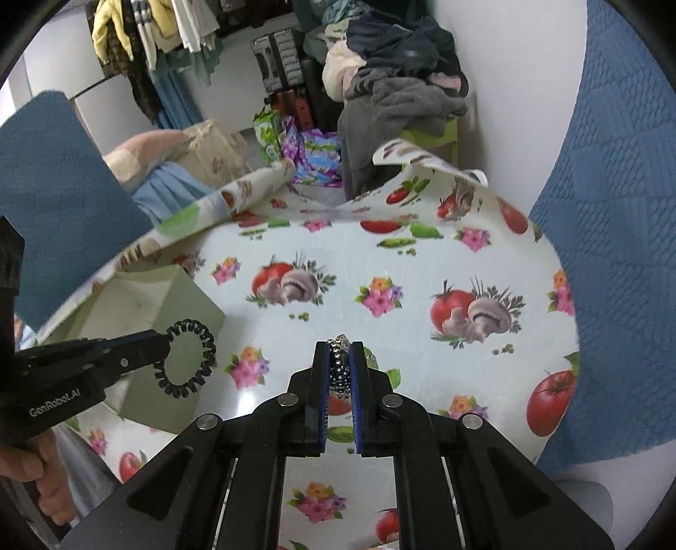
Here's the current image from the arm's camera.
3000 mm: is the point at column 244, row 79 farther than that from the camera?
no
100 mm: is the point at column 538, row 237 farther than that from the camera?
yes
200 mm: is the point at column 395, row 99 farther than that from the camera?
yes
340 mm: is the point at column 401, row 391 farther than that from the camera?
no
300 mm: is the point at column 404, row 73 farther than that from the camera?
yes
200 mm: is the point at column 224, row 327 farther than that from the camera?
yes
